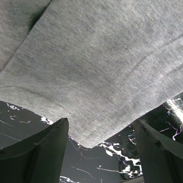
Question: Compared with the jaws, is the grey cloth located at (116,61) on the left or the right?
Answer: right

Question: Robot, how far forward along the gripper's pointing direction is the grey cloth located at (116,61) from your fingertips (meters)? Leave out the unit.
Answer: 0.036

